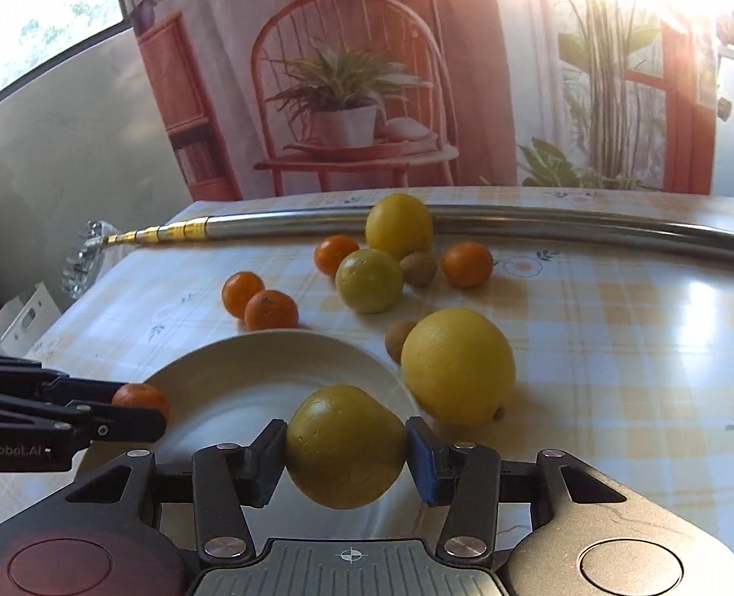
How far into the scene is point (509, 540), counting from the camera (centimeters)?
About 14.3 centimeters.
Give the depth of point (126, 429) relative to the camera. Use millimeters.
About 165 millimeters.
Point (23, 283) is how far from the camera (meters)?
About 1.081 meters.
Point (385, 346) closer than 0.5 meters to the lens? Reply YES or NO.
YES.
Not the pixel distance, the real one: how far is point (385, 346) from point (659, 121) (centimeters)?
About 64.6 centimeters.
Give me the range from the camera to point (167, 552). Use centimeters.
About 4.8 centimeters.
